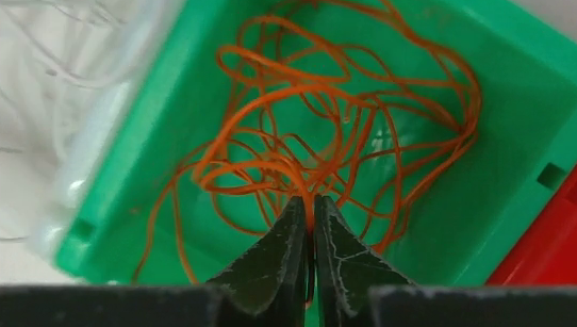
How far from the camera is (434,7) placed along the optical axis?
0.427 ft

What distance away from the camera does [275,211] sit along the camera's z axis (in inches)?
8.53

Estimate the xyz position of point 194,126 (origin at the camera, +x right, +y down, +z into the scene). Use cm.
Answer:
(-3.4, -1.4, 17.2)

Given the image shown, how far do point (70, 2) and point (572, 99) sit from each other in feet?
0.662

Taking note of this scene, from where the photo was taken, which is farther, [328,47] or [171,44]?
[328,47]

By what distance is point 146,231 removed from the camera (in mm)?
184

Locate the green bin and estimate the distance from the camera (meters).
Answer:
(514, 107), 0.156 meters

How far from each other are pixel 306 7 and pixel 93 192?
112mm

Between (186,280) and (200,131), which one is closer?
(200,131)

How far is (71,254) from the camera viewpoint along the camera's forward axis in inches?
5.90

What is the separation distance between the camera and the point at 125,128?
0.138 meters

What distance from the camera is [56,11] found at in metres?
0.208

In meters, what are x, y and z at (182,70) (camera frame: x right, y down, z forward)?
(-0.030, -0.027, 0.133)

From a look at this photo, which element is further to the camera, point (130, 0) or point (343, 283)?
point (130, 0)

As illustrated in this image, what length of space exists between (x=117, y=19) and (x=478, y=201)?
16.8 centimetres

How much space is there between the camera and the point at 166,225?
206 mm

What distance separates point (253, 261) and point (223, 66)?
91 millimetres

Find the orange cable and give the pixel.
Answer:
(344, 60)

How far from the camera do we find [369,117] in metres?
0.198
